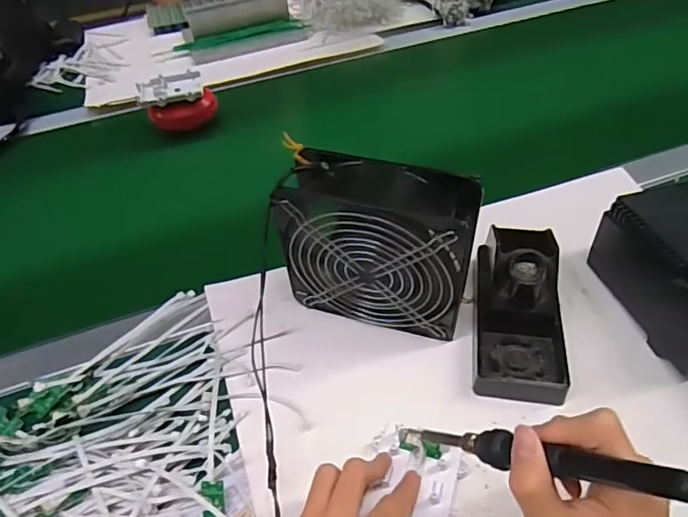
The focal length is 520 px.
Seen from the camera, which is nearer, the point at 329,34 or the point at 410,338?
the point at 410,338

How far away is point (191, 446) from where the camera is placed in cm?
39.3

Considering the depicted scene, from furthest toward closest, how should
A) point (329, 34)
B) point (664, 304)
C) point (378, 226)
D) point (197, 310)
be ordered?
point (329, 34) → point (197, 310) → point (664, 304) → point (378, 226)

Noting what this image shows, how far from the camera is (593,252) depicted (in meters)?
0.492

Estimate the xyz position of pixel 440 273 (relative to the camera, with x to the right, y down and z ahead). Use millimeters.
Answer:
(72, 11, 389)

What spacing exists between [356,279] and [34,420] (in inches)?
11.32

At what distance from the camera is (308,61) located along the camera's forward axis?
83.9 cm

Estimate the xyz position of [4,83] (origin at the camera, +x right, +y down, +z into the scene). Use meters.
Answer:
(-0.469, -0.242, 0.718)

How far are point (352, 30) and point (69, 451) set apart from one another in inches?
29.44

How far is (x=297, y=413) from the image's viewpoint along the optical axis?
0.420m

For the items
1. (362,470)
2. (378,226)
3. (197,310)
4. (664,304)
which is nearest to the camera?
(362,470)

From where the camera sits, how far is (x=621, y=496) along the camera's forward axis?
25.4 cm

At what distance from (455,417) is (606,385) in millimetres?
121

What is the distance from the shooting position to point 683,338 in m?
0.411

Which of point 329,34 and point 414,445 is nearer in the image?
point 414,445

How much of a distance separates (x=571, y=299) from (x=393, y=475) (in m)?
0.236

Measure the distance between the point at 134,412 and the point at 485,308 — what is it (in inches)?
11.95

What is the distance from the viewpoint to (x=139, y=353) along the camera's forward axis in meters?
0.460

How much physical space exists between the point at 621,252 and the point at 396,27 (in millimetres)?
598

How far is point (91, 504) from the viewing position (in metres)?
0.357

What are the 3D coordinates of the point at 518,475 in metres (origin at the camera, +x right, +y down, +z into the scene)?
(0.090, 0.112, 0.269)

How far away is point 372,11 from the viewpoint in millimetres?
874

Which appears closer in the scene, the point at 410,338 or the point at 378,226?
the point at 378,226
